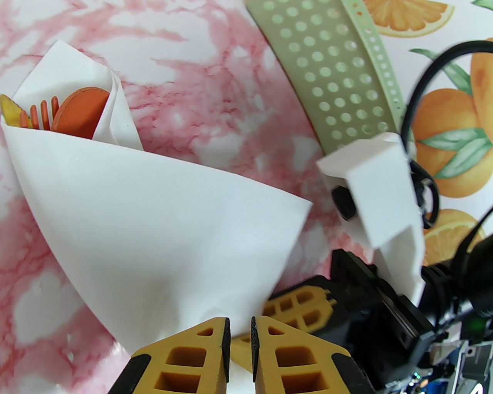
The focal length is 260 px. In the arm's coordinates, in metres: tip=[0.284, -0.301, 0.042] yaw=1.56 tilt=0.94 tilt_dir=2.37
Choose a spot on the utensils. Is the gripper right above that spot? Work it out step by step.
Utensils: pixel (73, 112)
Going straight down, the gripper lands at: (180, 302)
Offset right in the image ~ -0.059 m
Offset up in the image ~ 0.075 m
Image right, in the arm's axes = (cos(yaw), sin(yaw)) = (cos(1.56), sin(1.56)) = (0.011, 1.000)
Image up, in the arm's axes = (-sin(yaw), cos(yaw)) = (-1.000, 0.011)
Move = offset right * image right + offset up * image up = -0.059 * (0.011, 1.000) + 0.075 * (-1.000, 0.011) = (-0.076, -0.058) m
Target = tip + move = (0.284, -0.301) + (-0.076, -0.058) = (0.208, -0.359) m
Distance to move = sqrt((-0.076)**2 + (-0.058)**2) = 0.096 m
Lined up (within 0.02 m)? 0.096 >= 0.02, so no
